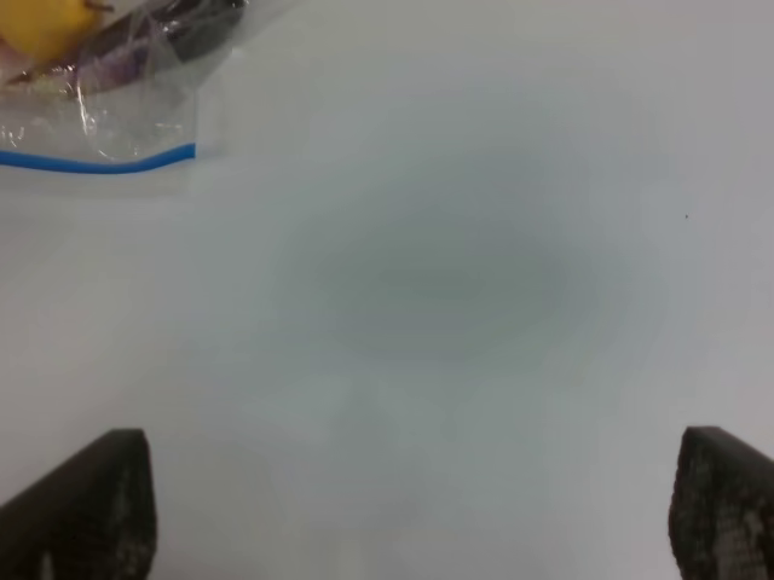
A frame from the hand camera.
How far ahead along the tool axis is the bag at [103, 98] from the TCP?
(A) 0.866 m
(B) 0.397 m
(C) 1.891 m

(B)

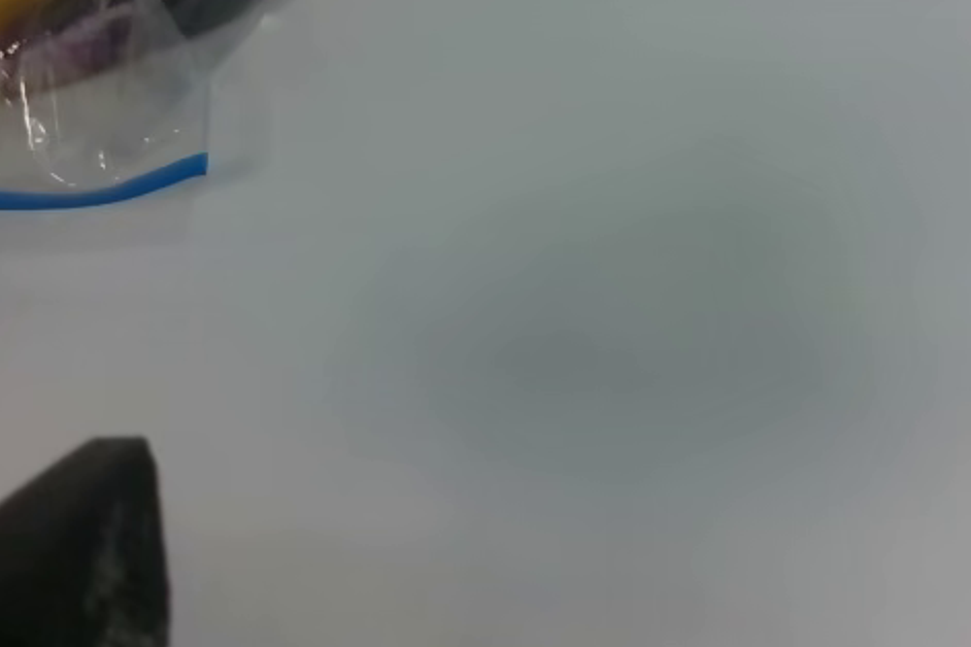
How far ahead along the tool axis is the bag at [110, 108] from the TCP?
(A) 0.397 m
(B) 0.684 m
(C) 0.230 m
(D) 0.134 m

(A)

